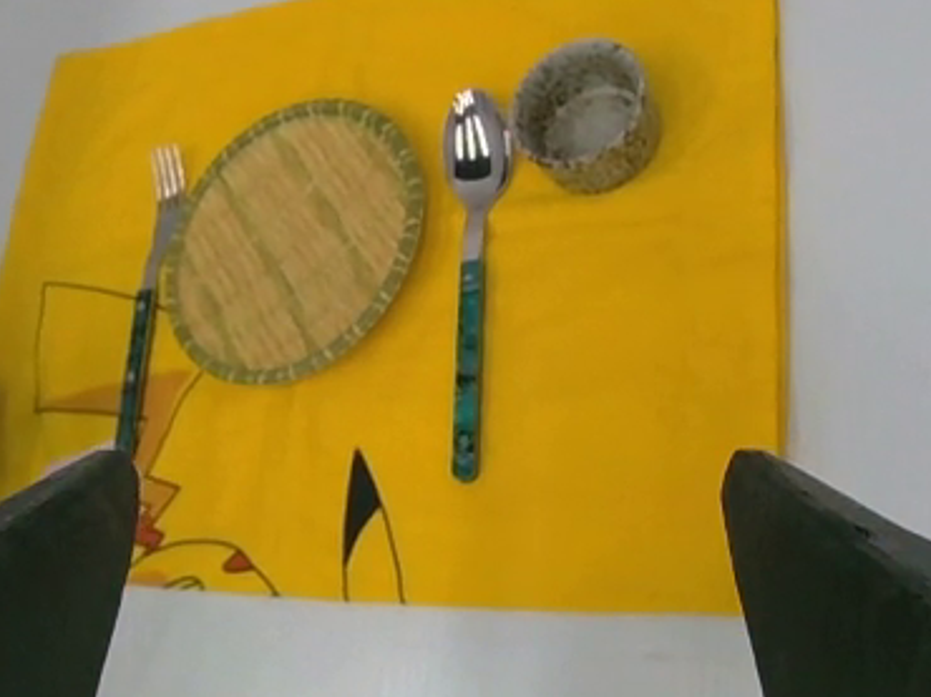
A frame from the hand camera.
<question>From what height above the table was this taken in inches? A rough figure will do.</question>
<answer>It's 17 inches up.</answer>
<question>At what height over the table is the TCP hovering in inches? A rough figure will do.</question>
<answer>The drop is 12 inches.</answer>
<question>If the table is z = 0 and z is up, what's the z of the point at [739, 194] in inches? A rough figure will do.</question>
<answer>Its height is 0 inches.</answer>
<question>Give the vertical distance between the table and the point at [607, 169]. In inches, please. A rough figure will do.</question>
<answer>Its height is 1 inch.</answer>
